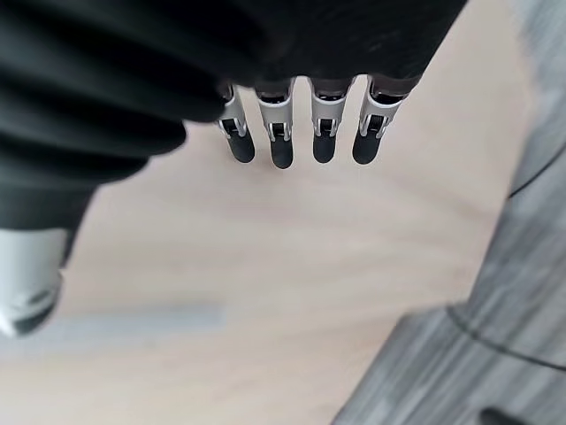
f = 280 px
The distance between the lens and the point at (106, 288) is 226 mm.
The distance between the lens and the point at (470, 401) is 583 mm.
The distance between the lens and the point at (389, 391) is 707 mm.
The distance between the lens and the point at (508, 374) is 544 mm.
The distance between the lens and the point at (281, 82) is 81 mm.
